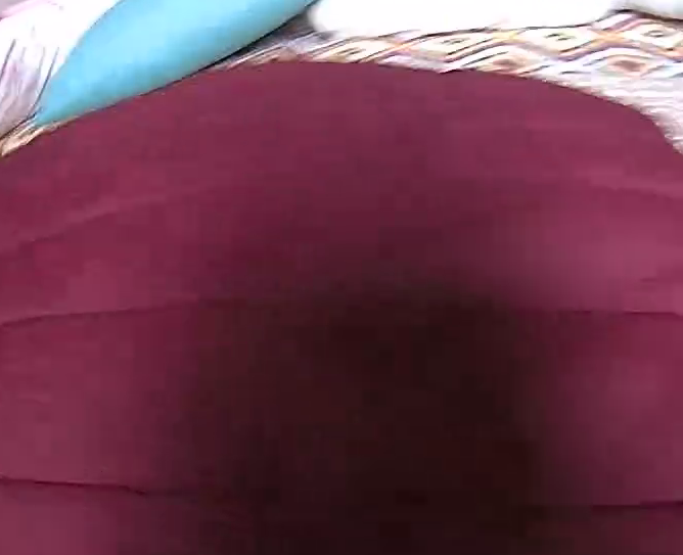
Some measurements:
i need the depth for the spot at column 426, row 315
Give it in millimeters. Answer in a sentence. In this image, the depth of the spot at column 426, row 315 is roughly 164 mm.
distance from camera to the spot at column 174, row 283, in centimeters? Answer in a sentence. From the viewpoint of this photo, the spot at column 174, row 283 is 19 cm away.
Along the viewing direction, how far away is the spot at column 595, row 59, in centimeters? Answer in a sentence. The camera is separated from the spot at column 595, row 59 by 60 cm.
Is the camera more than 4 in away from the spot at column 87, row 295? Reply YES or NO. YES.
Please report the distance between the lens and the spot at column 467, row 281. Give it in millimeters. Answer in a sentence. From where the picture was taken, the spot at column 467, row 281 is about 169 mm away.
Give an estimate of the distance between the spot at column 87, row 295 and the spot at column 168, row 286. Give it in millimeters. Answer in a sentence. The segment joining the spot at column 87, row 295 and the spot at column 168, row 286 has a length of 31 mm.
